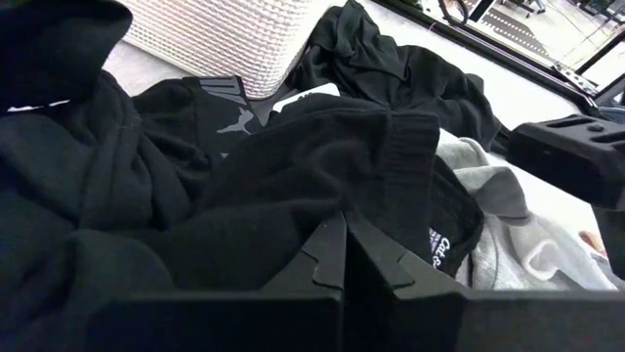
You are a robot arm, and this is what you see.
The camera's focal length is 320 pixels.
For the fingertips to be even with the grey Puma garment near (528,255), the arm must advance 5 centimetres.
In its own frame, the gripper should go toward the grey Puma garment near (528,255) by 11 centimetres to the right and 4 centimetres down.
